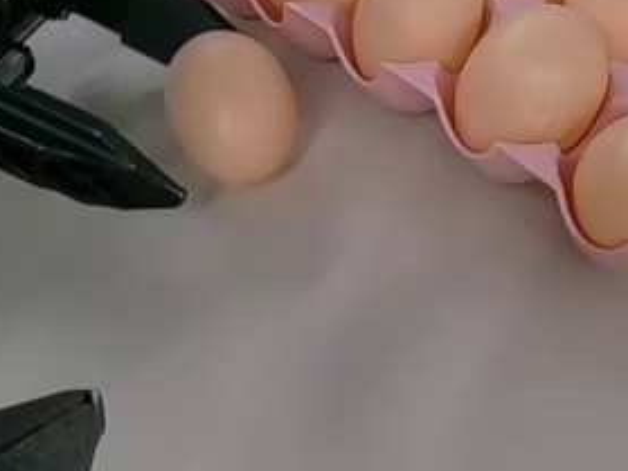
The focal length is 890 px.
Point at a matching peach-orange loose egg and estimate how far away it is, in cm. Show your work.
Position in the image: (228, 109)
Opposite edges: (207, 33), (257, 182)
Size in pixels = √((257 - 207)² + (182 - 33)²) = 157 px
Physical size ≈ 4.6 cm
Distance from the camera = focal length × physical size / size in pixels = 890 × 4.6 / 157 = 26.1 cm
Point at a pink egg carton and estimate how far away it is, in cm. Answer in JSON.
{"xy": [498, 156], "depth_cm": 25.8}
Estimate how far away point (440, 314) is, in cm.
25.0
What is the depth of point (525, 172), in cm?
26.2
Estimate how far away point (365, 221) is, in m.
0.27
